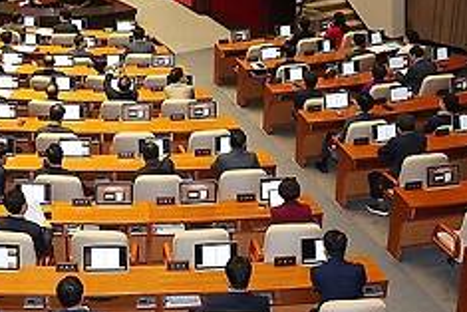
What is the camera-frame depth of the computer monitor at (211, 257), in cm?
895.3
